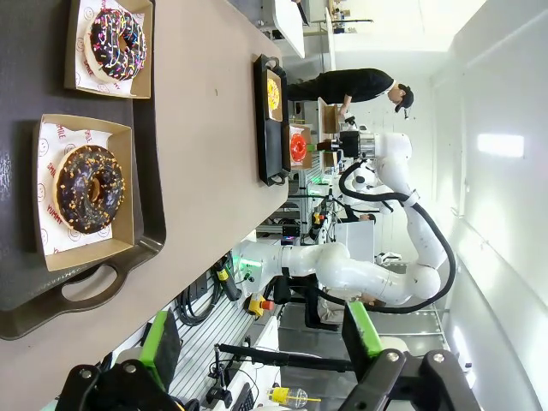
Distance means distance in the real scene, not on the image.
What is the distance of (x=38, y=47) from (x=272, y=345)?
144.1cm

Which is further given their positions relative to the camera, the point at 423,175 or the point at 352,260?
the point at 423,175

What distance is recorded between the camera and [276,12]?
46.59 inches

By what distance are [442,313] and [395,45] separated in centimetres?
400.0

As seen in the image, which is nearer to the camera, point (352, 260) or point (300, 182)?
point (352, 260)

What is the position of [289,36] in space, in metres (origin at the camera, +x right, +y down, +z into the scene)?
(0.106, -0.875, 1.382)

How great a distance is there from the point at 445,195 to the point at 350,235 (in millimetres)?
2335

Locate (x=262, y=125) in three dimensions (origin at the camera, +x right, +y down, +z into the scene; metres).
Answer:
(-0.017, -0.244, 0.857)

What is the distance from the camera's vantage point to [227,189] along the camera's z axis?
2.312 feet

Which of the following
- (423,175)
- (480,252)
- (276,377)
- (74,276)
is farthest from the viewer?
(423,175)

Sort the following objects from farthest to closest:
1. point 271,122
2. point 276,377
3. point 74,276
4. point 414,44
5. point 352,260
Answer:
point 414,44, point 276,377, point 352,260, point 271,122, point 74,276

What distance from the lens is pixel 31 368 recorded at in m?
0.222

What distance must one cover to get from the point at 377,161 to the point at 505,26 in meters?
2.765

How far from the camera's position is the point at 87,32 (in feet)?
0.844

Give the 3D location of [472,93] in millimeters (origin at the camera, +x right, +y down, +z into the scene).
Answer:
(2495, -1445, 3041)

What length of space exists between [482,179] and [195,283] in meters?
3.491

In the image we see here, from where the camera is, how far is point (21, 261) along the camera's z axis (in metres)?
0.232

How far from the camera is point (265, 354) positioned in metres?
0.789

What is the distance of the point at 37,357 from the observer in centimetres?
23.3

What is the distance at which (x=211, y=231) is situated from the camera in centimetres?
63.0

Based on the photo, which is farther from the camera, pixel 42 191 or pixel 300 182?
pixel 300 182

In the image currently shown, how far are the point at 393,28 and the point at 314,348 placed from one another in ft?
15.428

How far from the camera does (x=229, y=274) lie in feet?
3.203
